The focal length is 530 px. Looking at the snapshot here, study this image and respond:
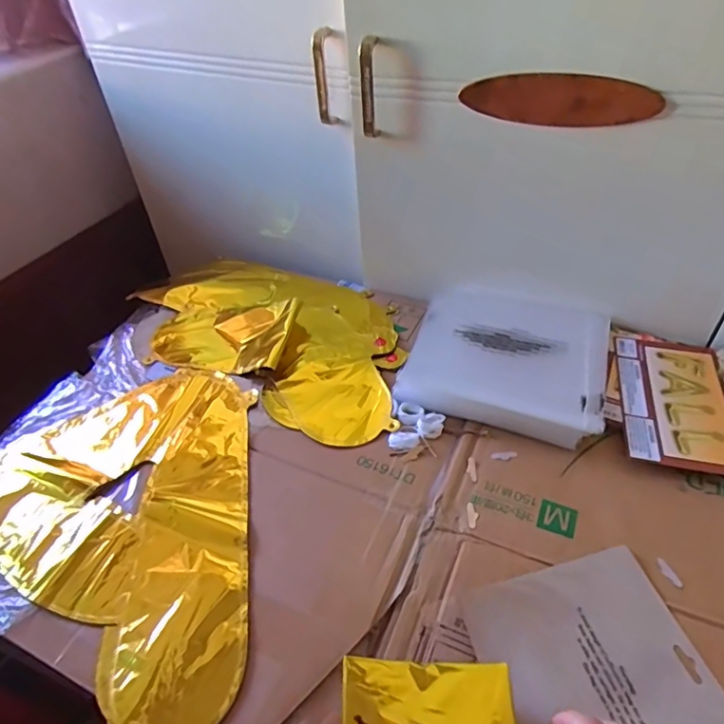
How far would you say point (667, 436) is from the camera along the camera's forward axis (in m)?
0.546

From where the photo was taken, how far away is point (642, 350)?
646mm

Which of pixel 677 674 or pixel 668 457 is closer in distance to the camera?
pixel 677 674

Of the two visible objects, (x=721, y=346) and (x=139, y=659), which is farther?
(x=721, y=346)

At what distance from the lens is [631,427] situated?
1.826ft

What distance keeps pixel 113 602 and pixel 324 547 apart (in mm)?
191

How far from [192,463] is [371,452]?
192mm

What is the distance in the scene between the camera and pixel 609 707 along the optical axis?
0.387m

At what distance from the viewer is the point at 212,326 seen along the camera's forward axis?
736 millimetres

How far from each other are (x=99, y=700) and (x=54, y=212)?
1.010 m

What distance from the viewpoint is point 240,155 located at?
1.001m

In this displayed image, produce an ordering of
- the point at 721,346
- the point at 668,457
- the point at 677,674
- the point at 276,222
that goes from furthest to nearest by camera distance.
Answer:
the point at 276,222 → the point at 721,346 → the point at 668,457 → the point at 677,674

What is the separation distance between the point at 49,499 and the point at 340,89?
0.571 meters

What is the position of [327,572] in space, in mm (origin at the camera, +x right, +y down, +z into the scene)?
(-31, 191, 478)

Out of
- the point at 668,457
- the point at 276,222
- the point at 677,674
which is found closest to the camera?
the point at 677,674

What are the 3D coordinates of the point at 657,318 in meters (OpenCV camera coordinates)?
(0.365, -0.053, 0.661)

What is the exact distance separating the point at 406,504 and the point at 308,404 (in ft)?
0.563

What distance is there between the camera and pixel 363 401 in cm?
61.4

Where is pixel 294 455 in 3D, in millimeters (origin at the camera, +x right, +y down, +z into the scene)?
(-73, 101, 571)

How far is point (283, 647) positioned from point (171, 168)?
0.889 m

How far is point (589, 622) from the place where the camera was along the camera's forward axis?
0.426 meters

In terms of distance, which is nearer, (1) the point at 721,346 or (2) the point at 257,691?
(2) the point at 257,691

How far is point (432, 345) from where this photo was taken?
0.648 m
